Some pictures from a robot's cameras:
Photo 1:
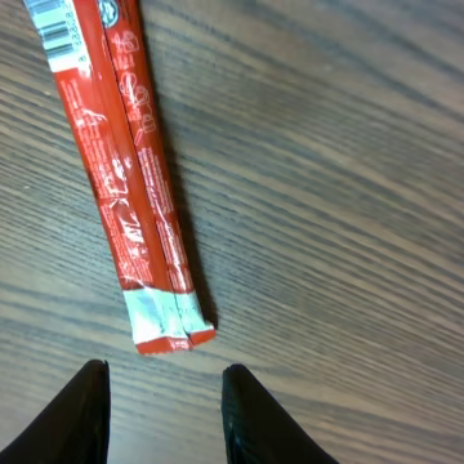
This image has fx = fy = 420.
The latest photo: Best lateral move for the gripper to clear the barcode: right.
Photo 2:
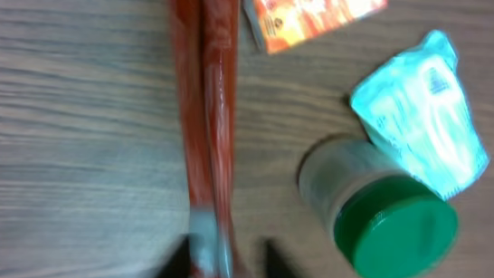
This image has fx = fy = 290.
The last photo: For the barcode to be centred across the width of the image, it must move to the left.
